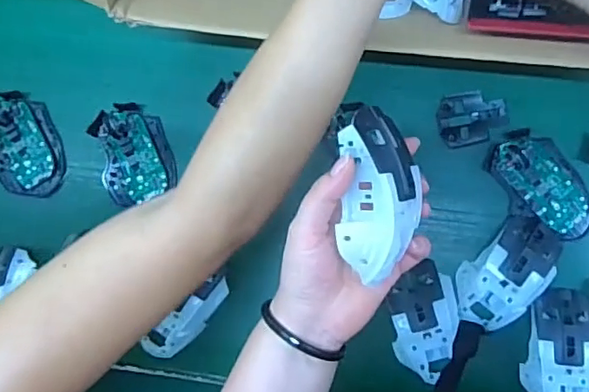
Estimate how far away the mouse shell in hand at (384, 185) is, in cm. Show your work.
Edges: (375, 107), (373, 285)
Real size: about 11.5 cm
Size in pixels = sqrt((375 - 373)^2 + (285 - 107)^2) = 178 px
Focal length: about 560 px
Depth = focal length * real size / size in pixels = 560 * 11.5 / 178 = 36.2 cm
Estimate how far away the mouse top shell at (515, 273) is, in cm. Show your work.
Edges: (548, 228), (459, 320)
Real size: about 11.8 cm
Size in pixels = sqrt((548 - 459)^2 + (320 - 228)^2) = 128 px
Depth = focal length * real size / size in pixels = 560 * 11.8 / 128 = 51.6 cm
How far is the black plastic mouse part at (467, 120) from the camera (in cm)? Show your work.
Edges: (436, 120), (507, 120)
Real size: about 7.2 cm
Size in pixels = 507 - 436 = 71 px
Depth = focal length * real size / size in pixels = 560 * 7.2 / 71 = 56.8 cm
